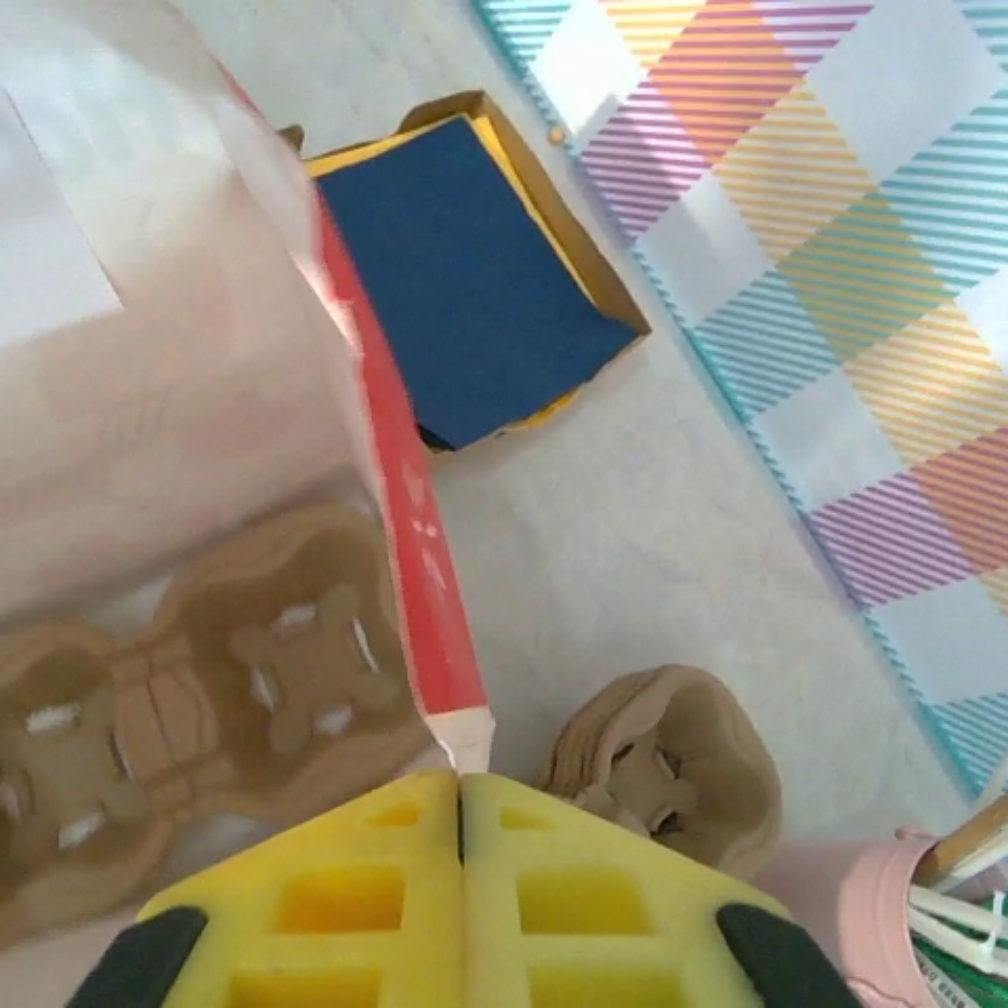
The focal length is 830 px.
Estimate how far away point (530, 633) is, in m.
0.496
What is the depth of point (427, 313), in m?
0.501
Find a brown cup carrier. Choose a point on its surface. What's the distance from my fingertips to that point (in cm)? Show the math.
Where the fingertips would meet: at (459, 818), depth ≈ 9.3 cm
Brown cup carrier: at (662, 754), depth ≈ 44.8 cm
Ahead = object depth - fingertip depth = 44.8 - 9.3 = 35.5 cm
Right of the fingertips ≈ 11.6 cm
Down from the fingertips ≈ 10.0 cm
Straight-line distance = √(ahead² + right² + down²) = √(35.5² + 11.6² + 10.0²) = 38.7 cm
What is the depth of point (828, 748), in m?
0.566
